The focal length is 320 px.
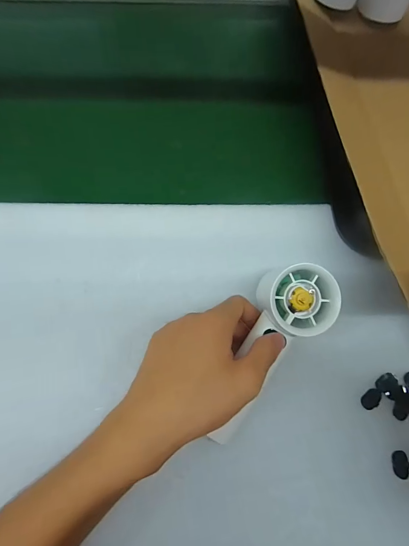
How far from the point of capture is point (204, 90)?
1.804ft

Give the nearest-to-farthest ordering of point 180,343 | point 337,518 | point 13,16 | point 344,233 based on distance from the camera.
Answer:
point 180,343 → point 337,518 → point 344,233 → point 13,16

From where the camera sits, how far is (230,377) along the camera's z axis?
0.202 metres

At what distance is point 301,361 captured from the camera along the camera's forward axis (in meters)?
0.285

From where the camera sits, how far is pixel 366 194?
30.5 cm

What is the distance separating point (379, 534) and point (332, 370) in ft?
0.406

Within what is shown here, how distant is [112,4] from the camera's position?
0.509 m

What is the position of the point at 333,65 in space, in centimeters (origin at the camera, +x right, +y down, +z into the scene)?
(14.9, -23.9, 34.9)

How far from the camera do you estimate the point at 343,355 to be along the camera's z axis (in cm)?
28.9

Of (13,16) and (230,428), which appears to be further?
(13,16)

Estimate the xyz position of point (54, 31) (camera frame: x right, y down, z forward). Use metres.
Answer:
(-0.255, -0.412, 0.527)

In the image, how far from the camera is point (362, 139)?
318mm

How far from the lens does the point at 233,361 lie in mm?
208

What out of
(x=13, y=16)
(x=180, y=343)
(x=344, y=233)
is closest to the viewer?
(x=180, y=343)

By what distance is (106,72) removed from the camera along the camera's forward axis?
0.561 metres

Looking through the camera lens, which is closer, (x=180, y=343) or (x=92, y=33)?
(x=180, y=343)

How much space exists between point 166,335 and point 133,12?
1.837 ft

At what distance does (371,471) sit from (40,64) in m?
0.734

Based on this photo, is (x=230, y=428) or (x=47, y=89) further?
(x=47, y=89)

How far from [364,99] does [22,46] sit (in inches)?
21.85

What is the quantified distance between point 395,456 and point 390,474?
1.5 cm

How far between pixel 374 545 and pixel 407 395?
0.380 ft

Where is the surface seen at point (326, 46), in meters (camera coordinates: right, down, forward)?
(0.142, -0.262, 0.350)
